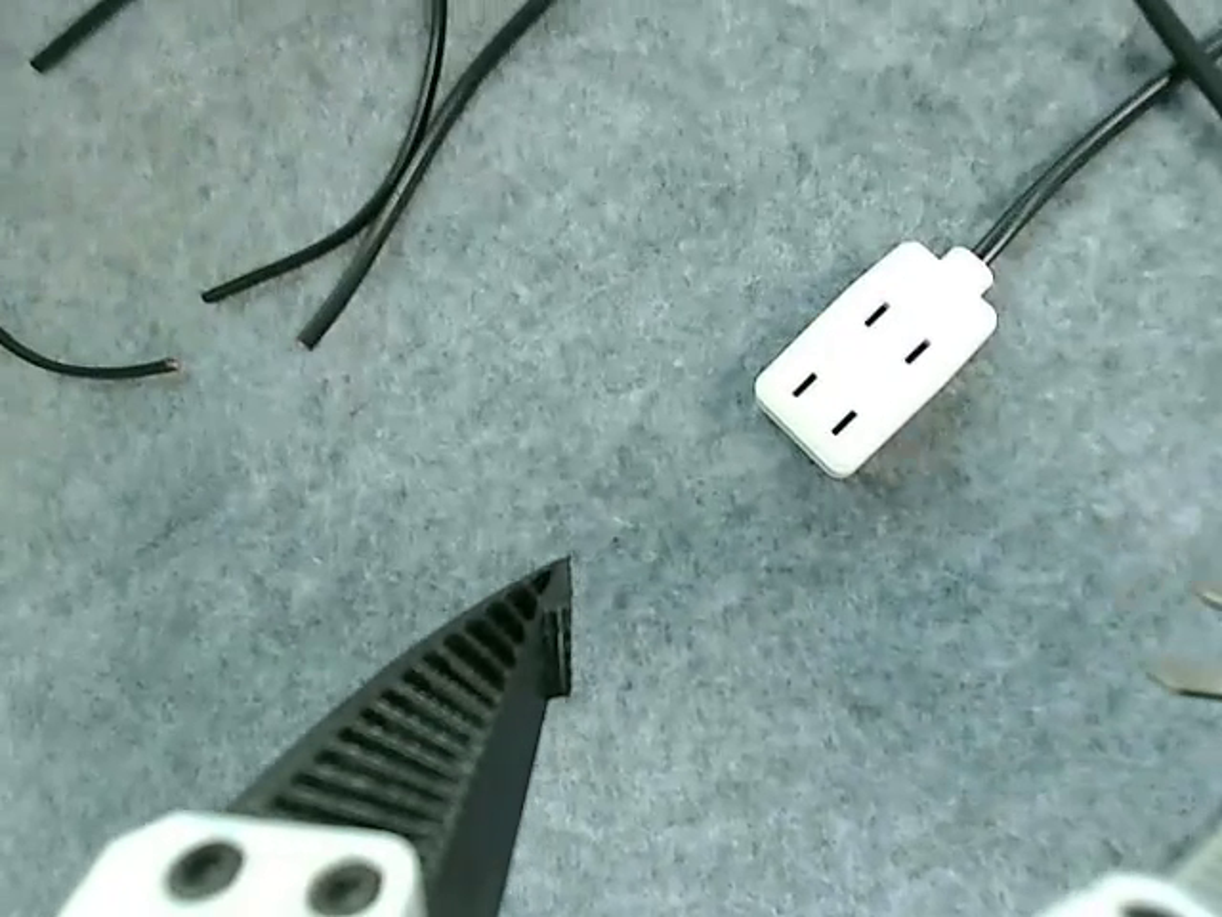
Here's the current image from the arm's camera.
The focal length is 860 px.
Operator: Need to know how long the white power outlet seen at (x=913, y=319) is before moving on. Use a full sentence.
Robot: The longest measurement of the white power outlet seen at (x=913, y=319) is around 2.2 in.
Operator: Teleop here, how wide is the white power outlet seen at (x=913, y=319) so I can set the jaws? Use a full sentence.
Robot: To fit around the white power outlet seen at (x=913, y=319), the fingers should spread 1.1 in.
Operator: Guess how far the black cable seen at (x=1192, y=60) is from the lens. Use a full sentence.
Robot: The black cable seen at (x=1192, y=60) is at a depth of 7.1 in.
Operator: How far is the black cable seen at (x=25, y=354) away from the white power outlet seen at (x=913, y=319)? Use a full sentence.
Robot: The white power outlet seen at (x=913, y=319) lies at a distance from the black cable seen at (x=25, y=354) of about 10.3 in.
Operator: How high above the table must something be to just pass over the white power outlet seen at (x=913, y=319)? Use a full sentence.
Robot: Measured up from the table, the highest point of the white power outlet seen at (x=913, y=319) is at 0.8 in.
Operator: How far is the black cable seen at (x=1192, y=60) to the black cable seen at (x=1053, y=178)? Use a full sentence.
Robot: Taking depth into account, the black cable seen at (x=1192, y=60) and the black cable seen at (x=1053, y=178) are 1.4 in apart.
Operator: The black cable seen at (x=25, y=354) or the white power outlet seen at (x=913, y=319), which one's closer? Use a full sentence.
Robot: In this photo, of the white power outlet seen at (x=913, y=319) and the black cable seen at (x=25, y=354), the one closer to the camera is the white power outlet.
